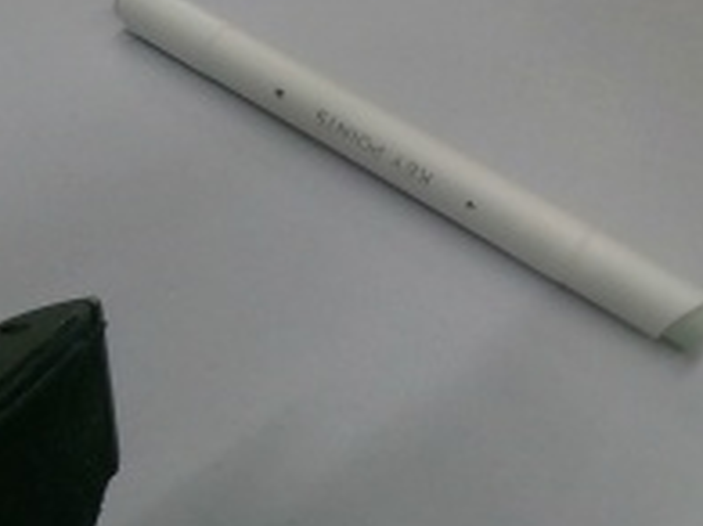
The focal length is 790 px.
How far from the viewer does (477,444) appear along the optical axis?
0.134 m

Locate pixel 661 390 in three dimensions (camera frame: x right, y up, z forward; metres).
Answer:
(0.058, -0.024, 0.144)

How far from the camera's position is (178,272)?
15.0cm

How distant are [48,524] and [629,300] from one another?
0.356ft

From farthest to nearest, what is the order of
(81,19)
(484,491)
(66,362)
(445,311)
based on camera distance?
(81,19), (445,311), (484,491), (66,362)

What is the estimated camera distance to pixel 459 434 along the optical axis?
135 millimetres

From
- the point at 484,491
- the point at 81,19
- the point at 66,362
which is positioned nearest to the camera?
the point at 66,362

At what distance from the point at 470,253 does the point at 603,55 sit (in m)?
0.077

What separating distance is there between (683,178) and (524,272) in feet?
0.165

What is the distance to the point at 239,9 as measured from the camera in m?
0.196

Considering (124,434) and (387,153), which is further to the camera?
(387,153)

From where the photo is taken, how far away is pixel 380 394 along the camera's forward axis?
13.8cm

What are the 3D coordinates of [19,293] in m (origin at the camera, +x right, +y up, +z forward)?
(-0.060, -0.006, 0.144)

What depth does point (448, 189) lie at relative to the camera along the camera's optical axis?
0.156 meters

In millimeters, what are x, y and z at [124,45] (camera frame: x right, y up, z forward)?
(-52, 50, 185)

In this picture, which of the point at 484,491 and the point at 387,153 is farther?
the point at 387,153

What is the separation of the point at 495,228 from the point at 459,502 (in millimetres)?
54

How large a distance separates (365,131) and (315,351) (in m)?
0.048

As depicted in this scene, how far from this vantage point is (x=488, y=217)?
153 millimetres

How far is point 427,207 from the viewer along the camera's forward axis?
0.540 feet

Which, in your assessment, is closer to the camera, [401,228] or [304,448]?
[304,448]

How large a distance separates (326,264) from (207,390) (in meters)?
0.034

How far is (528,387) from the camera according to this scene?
14.2 centimetres
